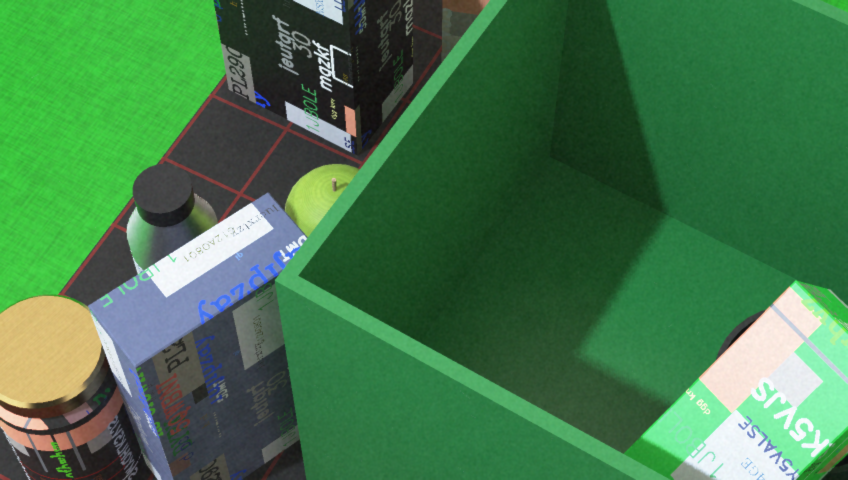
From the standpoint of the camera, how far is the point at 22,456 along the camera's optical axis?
31.84 inches

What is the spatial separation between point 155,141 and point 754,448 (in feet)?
4.305

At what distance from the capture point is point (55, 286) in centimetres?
179.0

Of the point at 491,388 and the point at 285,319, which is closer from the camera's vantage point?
the point at 491,388

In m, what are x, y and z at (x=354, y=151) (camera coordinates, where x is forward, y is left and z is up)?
(0.968, 0.042, 0.054)

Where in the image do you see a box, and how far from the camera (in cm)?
[207, 349], 72.9 cm

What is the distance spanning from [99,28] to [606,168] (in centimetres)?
117.8

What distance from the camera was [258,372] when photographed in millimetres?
780

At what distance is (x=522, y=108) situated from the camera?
2.827 feet

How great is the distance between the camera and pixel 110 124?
1.906 metres

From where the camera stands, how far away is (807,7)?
74.8 centimetres

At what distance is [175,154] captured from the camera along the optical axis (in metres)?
0.971

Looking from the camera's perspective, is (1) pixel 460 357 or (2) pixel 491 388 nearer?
(2) pixel 491 388

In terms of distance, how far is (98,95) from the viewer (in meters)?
1.928

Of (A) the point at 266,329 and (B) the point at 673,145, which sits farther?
(B) the point at 673,145

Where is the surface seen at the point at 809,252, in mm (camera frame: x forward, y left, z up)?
(895, -216, -7)

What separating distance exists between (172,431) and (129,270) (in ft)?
0.612

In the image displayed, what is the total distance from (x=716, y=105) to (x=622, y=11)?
72 millimetres
